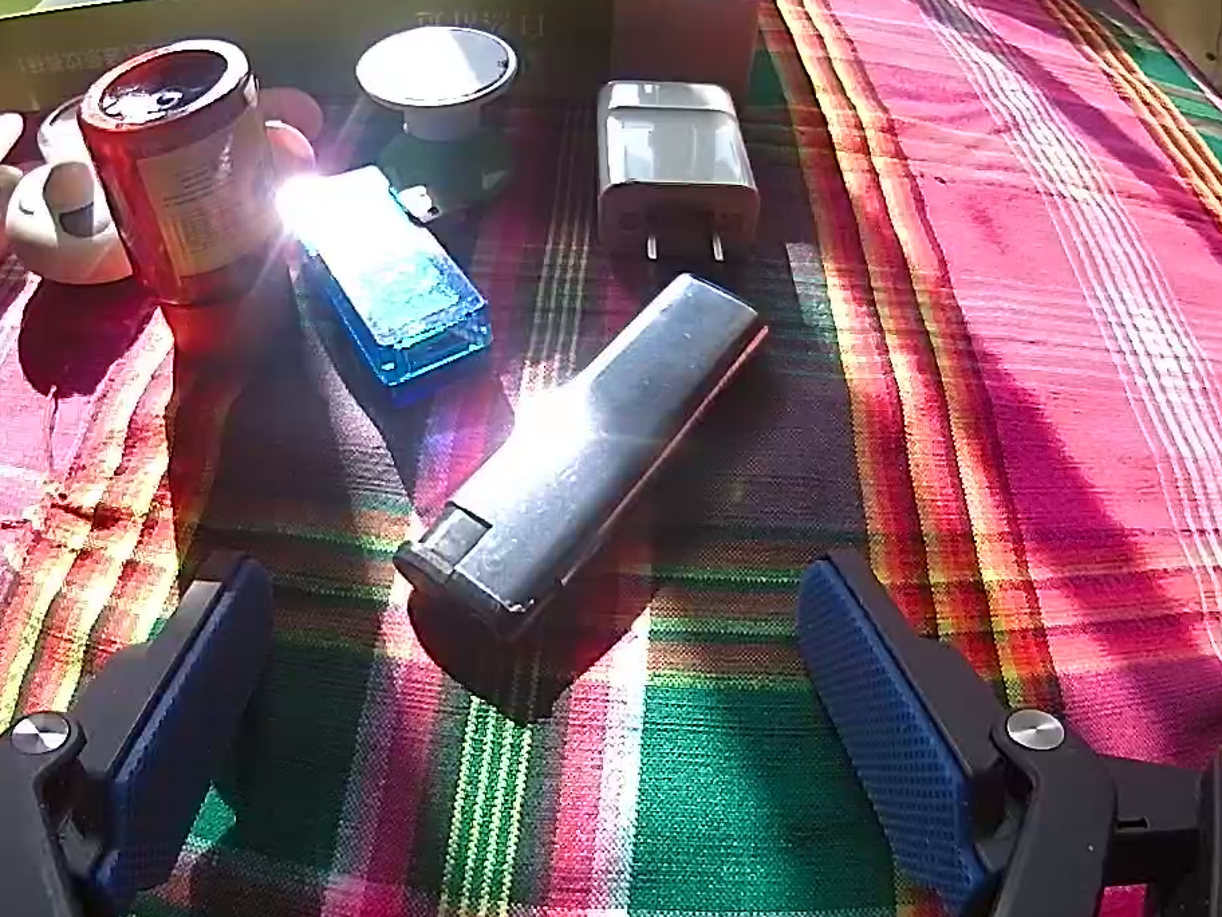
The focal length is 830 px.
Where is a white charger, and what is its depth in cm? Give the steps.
Location: (678, 189)
Edges: (599, 172), (751, 172)
Apparent size = 751 - 599 = 152 px
Actual size ≈ 3.2 cm
Distance = focal length * actual size / apparent size = 830 * 3.2 / 152 = 17.5 cm
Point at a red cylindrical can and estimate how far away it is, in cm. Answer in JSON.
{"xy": [172, 129], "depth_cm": 11.5}
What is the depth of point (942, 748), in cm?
6.8
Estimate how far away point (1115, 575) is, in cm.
11.6
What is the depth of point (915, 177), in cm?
19.3
